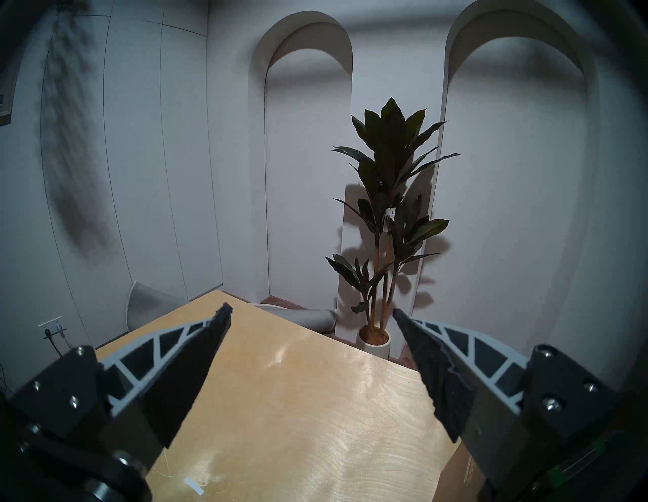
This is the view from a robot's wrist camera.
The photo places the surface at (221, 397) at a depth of 52.7 centimetres.
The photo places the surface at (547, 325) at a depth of 116.2 centimetres.
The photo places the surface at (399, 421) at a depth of 47.8 centimetres.
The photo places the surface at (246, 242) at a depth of 208.1 centimetres.
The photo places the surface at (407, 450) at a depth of 41.8 centimetres.
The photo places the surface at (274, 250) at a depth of 218.4 centimetres.
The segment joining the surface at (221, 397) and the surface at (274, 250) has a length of 169.8 centimetres.
